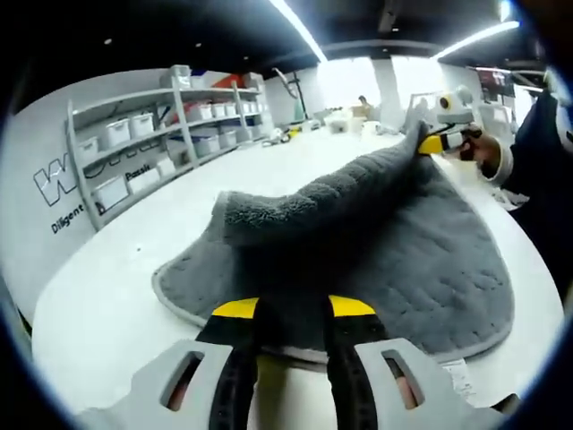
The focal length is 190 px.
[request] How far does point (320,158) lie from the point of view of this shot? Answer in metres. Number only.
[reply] 0.53
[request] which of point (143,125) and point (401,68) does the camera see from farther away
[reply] point (401,68)
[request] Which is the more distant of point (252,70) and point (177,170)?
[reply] point (252,70)
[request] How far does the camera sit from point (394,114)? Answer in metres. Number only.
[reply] 4.34
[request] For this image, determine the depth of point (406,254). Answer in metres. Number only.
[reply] 0.14
